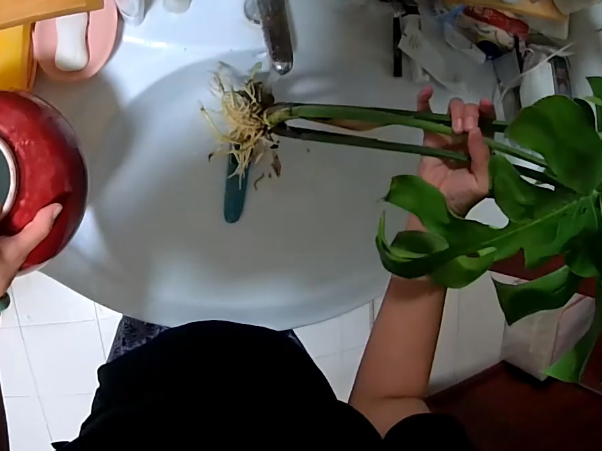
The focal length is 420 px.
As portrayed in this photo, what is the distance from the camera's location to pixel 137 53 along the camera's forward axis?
19.31 inches

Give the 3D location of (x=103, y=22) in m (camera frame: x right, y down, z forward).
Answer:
(-0.238, -0.266, 0.443)

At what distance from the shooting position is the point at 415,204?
0.365 meters

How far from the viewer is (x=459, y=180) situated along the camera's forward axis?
398 millimetres

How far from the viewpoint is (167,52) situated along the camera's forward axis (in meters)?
0.505

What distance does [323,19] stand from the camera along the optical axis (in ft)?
1.918

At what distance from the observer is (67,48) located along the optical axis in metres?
0.427

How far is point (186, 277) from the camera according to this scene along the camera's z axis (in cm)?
56.9

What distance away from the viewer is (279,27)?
48.0 centimetres

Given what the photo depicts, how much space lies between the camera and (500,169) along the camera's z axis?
10.77 inches
